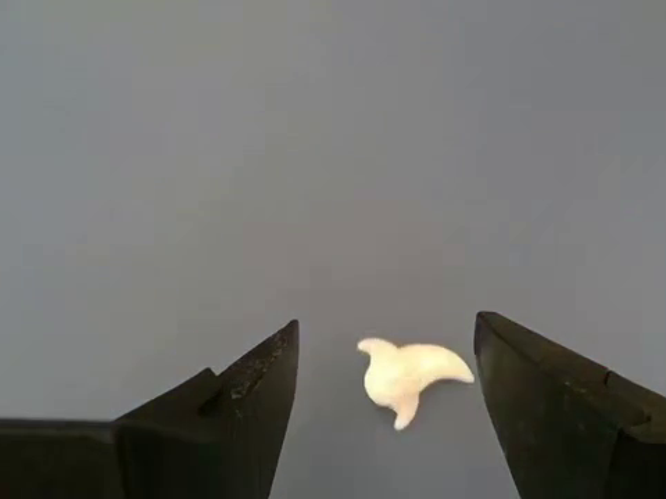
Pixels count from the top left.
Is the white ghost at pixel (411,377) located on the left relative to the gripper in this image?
nope
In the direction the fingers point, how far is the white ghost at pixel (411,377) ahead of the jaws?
The white ghost at pixel (411,377) is 1.0cm ahead.
